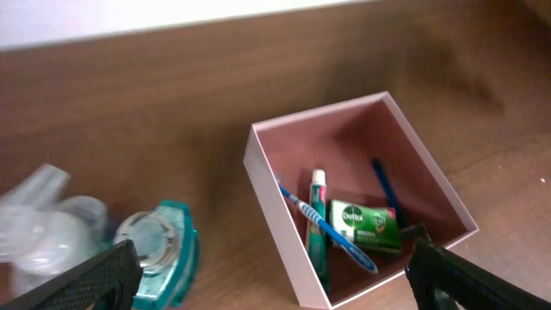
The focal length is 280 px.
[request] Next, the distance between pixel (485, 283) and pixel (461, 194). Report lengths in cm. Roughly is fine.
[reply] 44 cm
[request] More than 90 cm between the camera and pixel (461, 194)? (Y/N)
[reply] N
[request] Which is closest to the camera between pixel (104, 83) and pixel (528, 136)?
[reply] pixel (104, 83)
